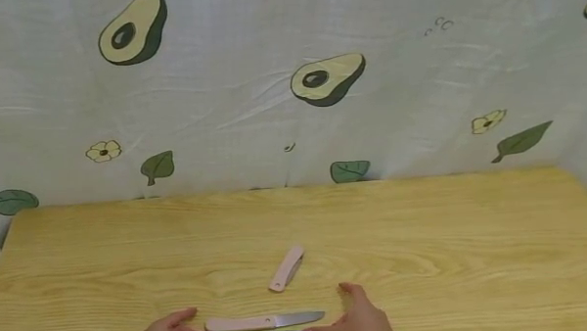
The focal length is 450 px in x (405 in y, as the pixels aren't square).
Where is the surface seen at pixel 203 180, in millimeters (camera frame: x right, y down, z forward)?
(-161, 30, 792)

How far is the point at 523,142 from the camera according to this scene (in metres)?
0.853

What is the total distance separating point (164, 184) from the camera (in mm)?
786

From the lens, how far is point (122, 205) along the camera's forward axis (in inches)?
30.93

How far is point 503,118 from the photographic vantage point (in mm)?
788

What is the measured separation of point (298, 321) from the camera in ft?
2.097

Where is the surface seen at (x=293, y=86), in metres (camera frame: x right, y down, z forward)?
(-0.003, -0.124, 0.661)

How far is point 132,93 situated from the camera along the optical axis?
1.959ft

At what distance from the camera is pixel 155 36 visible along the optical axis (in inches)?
21.70

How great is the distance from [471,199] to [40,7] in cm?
74.3

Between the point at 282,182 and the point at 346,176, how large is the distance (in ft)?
0.368

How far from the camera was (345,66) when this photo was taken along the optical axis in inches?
24.53

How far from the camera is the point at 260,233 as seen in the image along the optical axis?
0.754 m

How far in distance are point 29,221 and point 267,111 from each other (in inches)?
19.03

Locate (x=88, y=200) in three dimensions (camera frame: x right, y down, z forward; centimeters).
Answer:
(-38.0, 7.0, 78.0)

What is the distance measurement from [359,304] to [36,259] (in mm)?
519

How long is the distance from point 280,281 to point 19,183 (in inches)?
19.12
